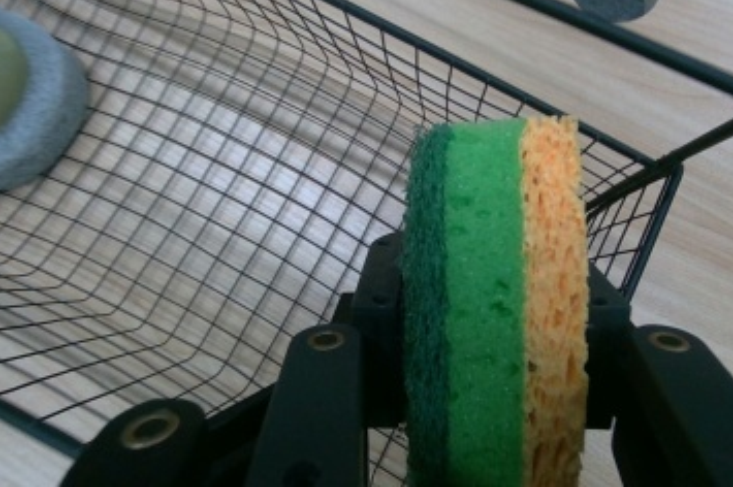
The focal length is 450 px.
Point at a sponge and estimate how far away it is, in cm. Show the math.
Location: (40, 83)
Endpoints: (41, 29), (41, 174)
Size in the image = 174 - 29 = 145 px
Actual size ≈ 6.3 cm
Distance from the camera = focal length × actual size / size in the image = 450 × 6.3 / 145 = 19.6 cm
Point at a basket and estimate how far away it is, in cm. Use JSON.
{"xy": [180, 246], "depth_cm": 19.9}
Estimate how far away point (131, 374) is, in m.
0.19
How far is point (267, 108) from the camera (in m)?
0.21
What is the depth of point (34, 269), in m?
0.20
